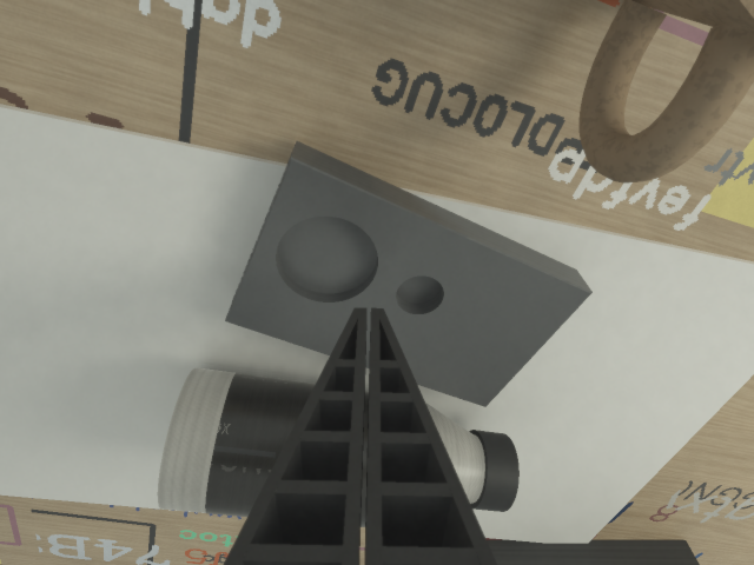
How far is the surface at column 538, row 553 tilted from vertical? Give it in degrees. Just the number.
0
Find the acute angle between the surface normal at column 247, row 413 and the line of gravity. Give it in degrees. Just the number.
76
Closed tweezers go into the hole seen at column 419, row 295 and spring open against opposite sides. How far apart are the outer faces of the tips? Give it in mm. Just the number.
16
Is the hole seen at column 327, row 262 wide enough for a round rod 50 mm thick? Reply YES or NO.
NO
